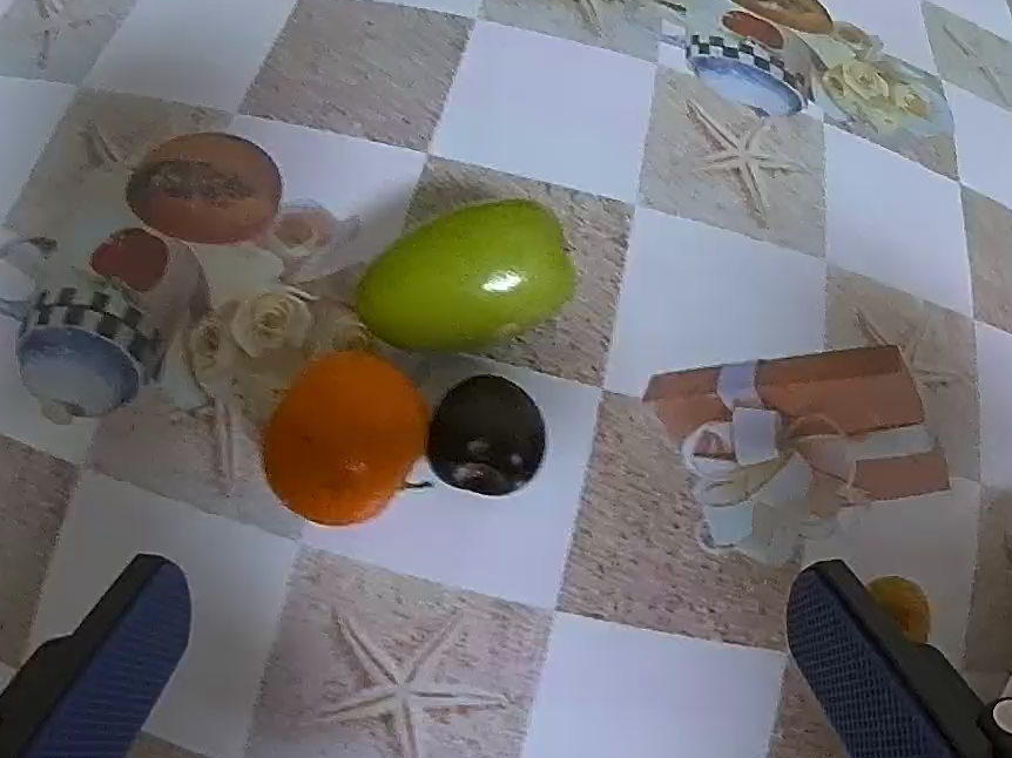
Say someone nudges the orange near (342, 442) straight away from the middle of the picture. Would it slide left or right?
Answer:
Left.
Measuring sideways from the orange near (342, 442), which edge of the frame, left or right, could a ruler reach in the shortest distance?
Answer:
Left.
